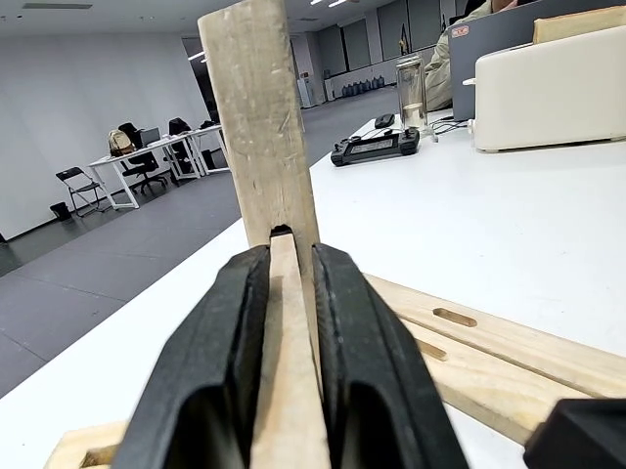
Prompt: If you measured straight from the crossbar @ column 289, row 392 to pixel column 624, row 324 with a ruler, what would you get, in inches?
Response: 11.5

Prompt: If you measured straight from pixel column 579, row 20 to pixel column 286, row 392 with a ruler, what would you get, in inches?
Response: 32.1

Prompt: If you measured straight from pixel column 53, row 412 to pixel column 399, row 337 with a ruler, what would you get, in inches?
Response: 15.7

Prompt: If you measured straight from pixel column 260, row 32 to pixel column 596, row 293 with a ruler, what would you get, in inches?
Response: 12.9

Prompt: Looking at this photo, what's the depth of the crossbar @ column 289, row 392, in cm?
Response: 6.1

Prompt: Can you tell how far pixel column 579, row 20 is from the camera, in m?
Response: 0.527

